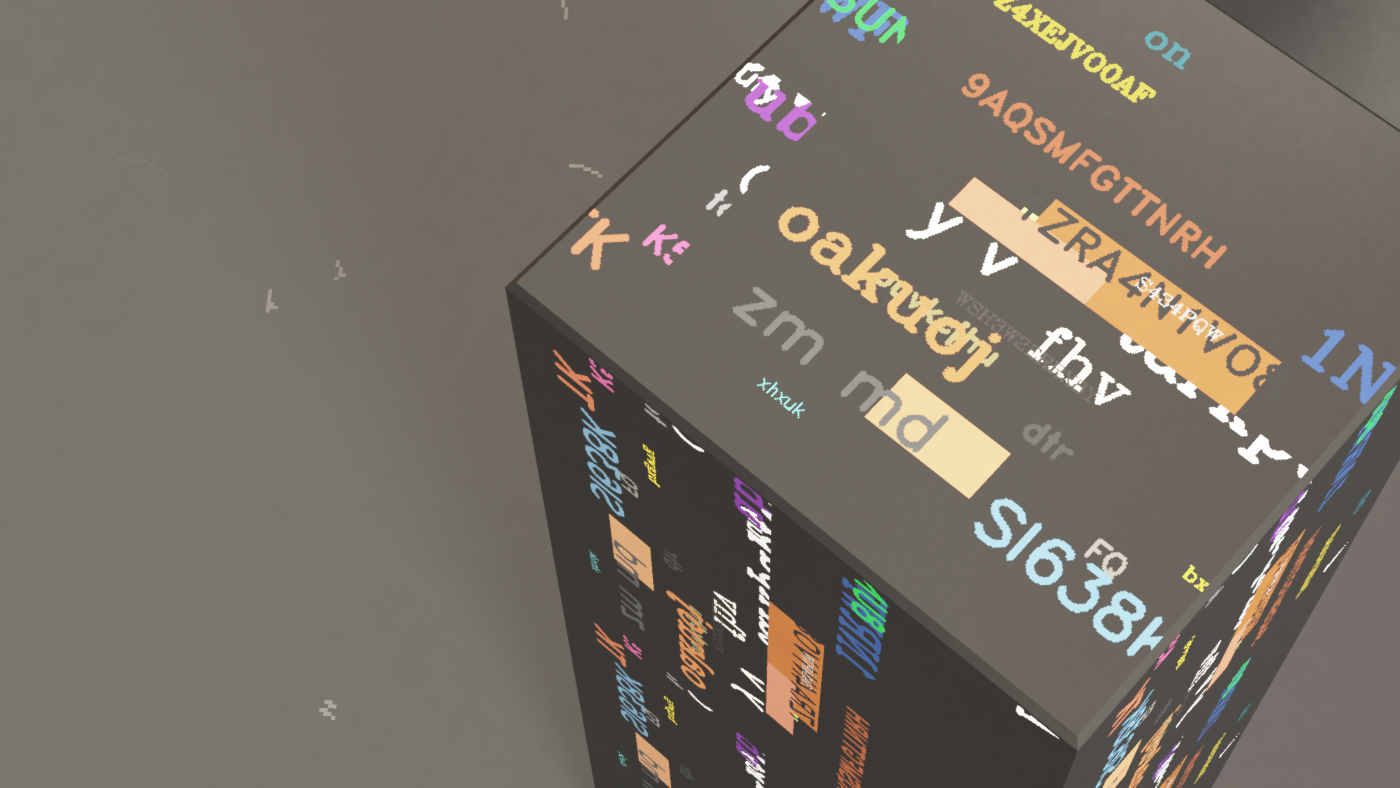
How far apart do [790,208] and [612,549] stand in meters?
0.055

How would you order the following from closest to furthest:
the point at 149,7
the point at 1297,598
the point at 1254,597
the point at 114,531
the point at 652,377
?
the point at 652,377, the point at 1254,597, the point at 1297,598, the point at 114,531, the point at 149,7

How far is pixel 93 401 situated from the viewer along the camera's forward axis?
0.454 metres

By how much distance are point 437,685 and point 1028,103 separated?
0.708 ft

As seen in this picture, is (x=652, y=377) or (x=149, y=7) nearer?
(x=652, y=377)

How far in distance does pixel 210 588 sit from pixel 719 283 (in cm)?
22.5

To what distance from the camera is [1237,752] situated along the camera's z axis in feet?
1.380

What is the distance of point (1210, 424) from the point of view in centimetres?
22.8

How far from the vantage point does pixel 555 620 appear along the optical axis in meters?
0.433

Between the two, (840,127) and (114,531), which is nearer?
(840,127)

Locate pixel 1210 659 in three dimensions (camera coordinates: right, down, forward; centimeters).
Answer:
(5.4, 2.8, 25.9)

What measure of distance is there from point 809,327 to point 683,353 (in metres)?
0.012

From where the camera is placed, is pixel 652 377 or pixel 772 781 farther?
pixel 772 781

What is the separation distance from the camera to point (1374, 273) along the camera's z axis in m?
0.235

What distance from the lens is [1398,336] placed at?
9.12 inches

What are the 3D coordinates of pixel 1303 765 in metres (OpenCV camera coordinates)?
(0.103, 0.064, 0.419)

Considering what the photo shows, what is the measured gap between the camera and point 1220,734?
1.118 ft

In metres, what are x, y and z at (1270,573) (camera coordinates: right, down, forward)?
(0.059, 0.018, 0.251)

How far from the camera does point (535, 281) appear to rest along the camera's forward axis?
236 millimetres

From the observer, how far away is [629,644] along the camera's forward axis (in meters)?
0.301

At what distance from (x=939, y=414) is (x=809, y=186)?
1.08 inches

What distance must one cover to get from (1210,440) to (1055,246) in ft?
0.081

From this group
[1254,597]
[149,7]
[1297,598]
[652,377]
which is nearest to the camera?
[652,377]
